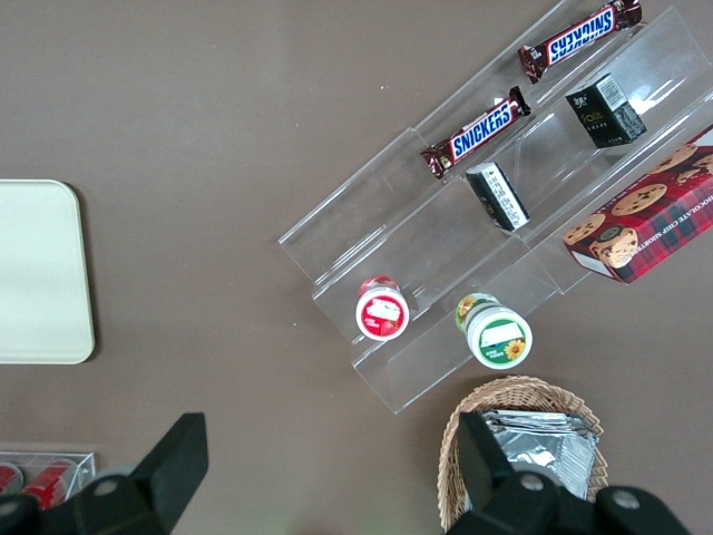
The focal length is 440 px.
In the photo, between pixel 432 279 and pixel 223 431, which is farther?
pixel 223 431

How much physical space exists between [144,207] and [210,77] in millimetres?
190

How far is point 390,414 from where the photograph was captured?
2.127 ft

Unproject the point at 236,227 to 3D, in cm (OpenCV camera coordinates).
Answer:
(-17.0, -4.9, 59.5)

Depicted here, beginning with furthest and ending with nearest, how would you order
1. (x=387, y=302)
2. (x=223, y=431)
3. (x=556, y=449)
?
(x=223, y=431) > (x=556, y=449) > (x=387, y=302)

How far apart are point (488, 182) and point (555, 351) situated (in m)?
0.331

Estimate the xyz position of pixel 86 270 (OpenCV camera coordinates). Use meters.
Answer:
(-0.374, 0.008, 0.602)

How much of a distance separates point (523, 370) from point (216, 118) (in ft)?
1.784

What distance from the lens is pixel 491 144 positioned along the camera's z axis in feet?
1.840

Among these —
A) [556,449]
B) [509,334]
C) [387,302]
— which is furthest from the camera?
[556,449]

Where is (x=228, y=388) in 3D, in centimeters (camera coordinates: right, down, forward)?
(-19.4, 18.0, 64.0)

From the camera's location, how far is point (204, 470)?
0.139 m

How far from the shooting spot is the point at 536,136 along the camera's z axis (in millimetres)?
567

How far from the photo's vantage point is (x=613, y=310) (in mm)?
628

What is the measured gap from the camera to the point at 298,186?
1.919ft

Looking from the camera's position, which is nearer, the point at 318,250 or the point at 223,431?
the point at 318,250

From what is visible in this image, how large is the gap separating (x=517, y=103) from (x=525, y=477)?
471mm

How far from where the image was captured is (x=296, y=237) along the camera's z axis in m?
0.596

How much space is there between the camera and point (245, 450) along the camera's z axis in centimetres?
65.7

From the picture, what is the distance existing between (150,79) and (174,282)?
0.261 m

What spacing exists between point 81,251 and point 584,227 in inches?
24.06

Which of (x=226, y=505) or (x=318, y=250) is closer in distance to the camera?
(x=318, y=250)

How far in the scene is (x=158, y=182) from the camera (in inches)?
22.90
